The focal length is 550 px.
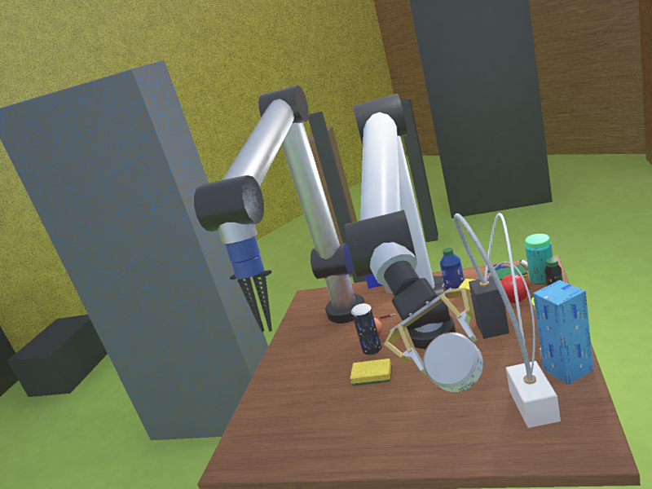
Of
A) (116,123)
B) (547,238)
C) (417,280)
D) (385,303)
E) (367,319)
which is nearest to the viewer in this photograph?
(417,280)

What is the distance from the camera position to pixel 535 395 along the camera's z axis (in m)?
1.065

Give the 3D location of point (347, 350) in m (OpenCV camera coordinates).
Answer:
(0.060, 0.291, 1.504)

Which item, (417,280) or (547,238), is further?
(547,238)

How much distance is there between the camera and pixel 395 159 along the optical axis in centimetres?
117.9

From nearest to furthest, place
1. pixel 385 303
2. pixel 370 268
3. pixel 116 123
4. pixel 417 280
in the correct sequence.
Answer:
1. pixel 417 280
2. pixel 370 268
3. pixel 385 303
4. pixel 116 123

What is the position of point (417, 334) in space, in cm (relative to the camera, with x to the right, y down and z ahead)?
(23.9, 23.4, 142.0)

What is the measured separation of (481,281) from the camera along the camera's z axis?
4.471 feet

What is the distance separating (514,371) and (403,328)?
1.280ft

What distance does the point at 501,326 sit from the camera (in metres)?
1.369

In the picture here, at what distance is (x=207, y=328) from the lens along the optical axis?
2.197 meters

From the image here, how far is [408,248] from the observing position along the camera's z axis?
0.961m

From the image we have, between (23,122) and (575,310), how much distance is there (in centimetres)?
190.3

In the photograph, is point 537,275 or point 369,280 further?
point 369,280

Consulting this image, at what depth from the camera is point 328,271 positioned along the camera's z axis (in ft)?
5.214

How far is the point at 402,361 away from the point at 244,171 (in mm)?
644

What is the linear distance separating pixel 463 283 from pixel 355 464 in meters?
0.689

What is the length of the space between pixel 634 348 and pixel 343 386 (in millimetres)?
1533

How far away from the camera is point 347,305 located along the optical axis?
164.1 cm

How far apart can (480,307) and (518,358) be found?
0.484 ft

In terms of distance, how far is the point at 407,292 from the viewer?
0.920 m

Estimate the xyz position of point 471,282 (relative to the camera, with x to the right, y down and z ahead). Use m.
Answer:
(0.371, 0.097, 1.392)
